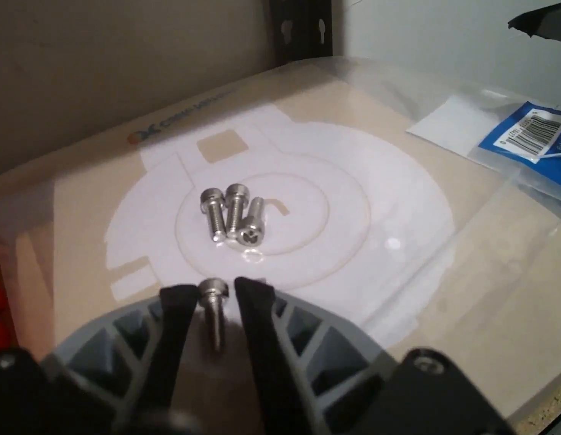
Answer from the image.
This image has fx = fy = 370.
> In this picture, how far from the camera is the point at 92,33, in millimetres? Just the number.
249
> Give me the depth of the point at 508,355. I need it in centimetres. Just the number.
10.0
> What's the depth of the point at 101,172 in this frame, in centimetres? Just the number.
17.9
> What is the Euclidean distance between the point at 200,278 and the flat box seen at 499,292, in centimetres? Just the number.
9.4
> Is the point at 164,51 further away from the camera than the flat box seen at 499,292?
Yes.
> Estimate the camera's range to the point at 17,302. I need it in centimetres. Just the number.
12.3
